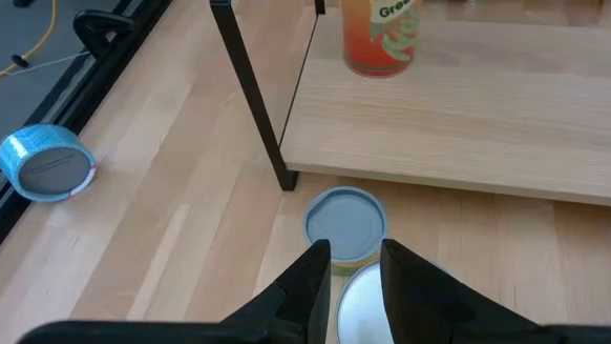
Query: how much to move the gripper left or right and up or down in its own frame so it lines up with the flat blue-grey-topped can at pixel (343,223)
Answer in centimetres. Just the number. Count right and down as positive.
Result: 0.6, 5.9
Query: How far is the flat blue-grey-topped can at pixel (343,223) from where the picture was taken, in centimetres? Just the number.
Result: 26.8
